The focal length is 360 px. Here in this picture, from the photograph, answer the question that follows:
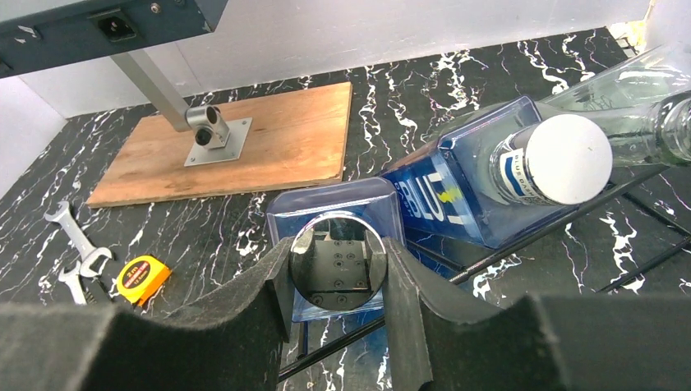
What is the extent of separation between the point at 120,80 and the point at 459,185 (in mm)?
820

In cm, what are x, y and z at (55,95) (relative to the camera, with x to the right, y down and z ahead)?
(-66.4, -22.8, 80.7)

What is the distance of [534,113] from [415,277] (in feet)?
0.37

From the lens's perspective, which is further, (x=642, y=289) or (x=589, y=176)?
(x=642, y=289)

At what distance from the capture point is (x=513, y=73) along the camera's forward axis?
0.55m

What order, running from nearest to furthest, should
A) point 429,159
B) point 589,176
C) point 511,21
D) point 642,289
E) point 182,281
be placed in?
point 589,176
point 429,159
point 642,289
point 182,281
point 511,21

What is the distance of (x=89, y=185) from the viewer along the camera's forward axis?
25.18 inches

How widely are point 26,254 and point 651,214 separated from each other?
2.785 feet

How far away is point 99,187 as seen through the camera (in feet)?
1.99

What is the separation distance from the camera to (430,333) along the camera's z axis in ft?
0.21

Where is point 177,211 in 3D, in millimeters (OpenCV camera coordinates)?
(-256, 25, 538)

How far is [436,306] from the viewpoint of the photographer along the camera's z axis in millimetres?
75

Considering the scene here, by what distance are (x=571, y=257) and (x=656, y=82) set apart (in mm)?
178

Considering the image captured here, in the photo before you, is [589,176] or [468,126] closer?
[589,176]

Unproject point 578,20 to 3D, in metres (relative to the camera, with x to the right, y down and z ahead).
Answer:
(0.375, -0.283, 0.571)

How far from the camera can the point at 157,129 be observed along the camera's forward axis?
26.65 inches

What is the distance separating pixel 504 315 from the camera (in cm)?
4.0

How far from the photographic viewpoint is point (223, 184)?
53.3cm

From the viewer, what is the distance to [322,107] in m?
0.59

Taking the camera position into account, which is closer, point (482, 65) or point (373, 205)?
point (373, 205)

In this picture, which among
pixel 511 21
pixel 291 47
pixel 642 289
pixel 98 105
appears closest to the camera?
pixel 642 289

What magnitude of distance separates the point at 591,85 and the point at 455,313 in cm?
29.3

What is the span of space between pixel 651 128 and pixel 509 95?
396 mm
